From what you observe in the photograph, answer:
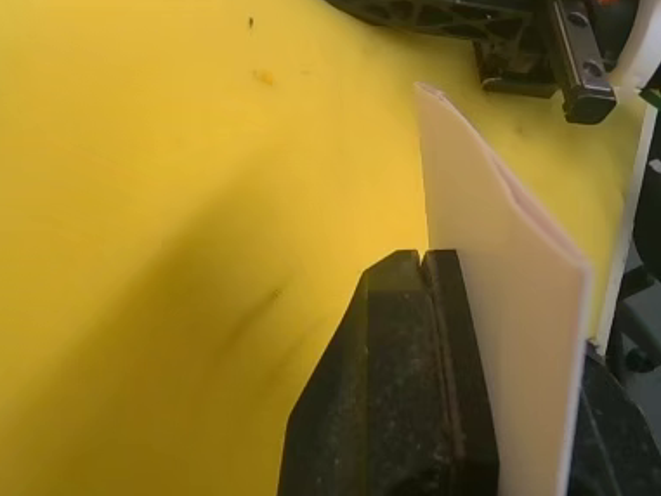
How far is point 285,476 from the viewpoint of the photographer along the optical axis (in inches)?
2.47

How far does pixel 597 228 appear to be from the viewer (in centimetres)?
25.5

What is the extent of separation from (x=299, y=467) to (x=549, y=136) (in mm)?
229

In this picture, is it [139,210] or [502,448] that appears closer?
[502,448]

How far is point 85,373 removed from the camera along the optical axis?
0.418ft

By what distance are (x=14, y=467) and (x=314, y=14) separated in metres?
0.16

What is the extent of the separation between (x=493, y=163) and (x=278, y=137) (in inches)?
4.67

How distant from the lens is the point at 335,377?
69 millimetres

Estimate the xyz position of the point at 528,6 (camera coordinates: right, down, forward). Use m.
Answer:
(0.063, -0.078, 0.211)

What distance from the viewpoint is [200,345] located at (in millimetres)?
143

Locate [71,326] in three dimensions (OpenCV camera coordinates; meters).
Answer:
(-0.047, 0.014, 0.130)

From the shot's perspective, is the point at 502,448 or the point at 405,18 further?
the point at 405,18

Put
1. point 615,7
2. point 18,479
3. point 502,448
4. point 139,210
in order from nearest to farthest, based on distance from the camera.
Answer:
point 502,448 < point 18,479 < point 139,210 < point 615,7

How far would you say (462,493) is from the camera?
6.0 cm

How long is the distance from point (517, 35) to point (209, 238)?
5.07 inches

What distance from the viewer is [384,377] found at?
0.217ft

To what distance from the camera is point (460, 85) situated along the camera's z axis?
0.804ft

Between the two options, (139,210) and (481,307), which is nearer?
(481,307)

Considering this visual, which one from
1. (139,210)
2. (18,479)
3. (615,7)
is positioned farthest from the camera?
(615,7)

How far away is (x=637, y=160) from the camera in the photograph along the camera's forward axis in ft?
0.99

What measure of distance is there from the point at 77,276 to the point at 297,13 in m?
0.12

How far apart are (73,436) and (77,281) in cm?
2.9

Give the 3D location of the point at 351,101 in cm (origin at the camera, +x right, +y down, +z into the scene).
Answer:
(0.6, -4.5, 20.8)
